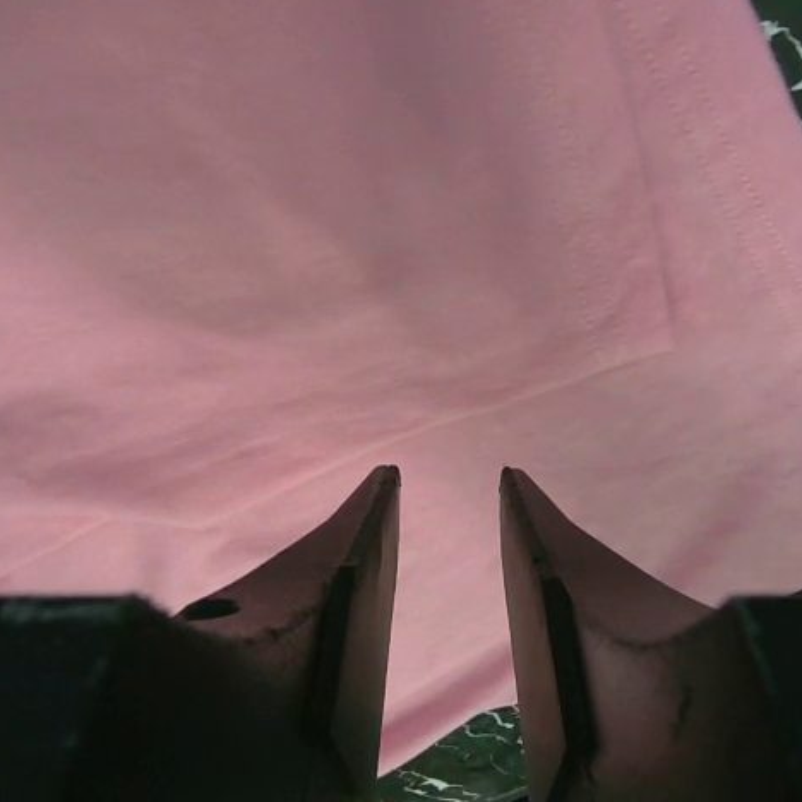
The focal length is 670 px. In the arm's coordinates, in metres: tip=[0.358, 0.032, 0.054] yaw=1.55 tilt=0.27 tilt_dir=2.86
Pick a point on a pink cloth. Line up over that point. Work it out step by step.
Pink cloth: at (249, 240)
Spot straight below the gripper: (438, 380)
Error right in the image ≈ -0.042 m
Error up in the image ≈ 0.043 m
Image right, in the arm's axes = (cos(yaw), sin(yaw)) = (cos(1.55), sin(1.55)) = (0.021, 1.000)
Image up, in the arm's axes = (-sin(yaw), cos(yaw)) = (-1.000, 0.021)
Move = error right × image right + error up × image up = -0.042 × (0.021, 1.000) + 0.043 × (-1.000, 0.021) = (-0.044, -0.041) m
Target = tip + move = (0.358, 0.032) + (-0.044, -0.041) = (0.314, -0.009) m
Length of the move = √((-0.044)² + (-0.041)²) = 0.060 m
Already lined up (within 0.02 m)? 0.060 ≥ 0.02, so no
